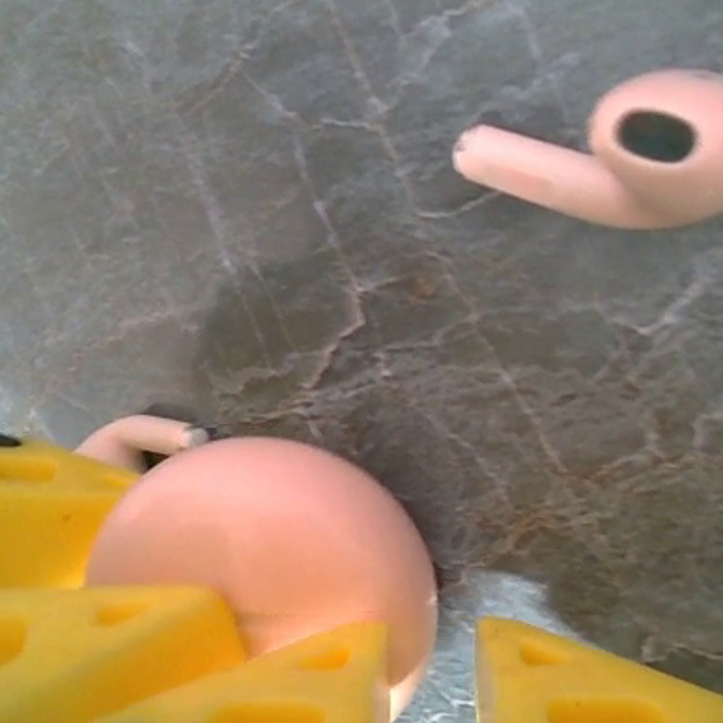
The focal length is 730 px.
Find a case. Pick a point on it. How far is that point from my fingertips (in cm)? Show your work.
Where the fingertips would meet: at (436, 649), depth ≈ 9.3 cm
Case: at (268, 538), depth ≈ 9.4 cm
Forward = object depth - fingertip depth = 9.4 - 9.3 = 0.1 cm
Right of the fingertips ≈ -2.2 cm
Down from the fingertips ≈ -1.4 cm
Distance = √(forward² + right² + down²) = √(0.1² + (-2.2)² + (-1.4)²) = 2.6 cm
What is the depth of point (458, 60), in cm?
8.1
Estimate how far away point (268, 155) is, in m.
0.101
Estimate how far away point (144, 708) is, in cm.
6.7
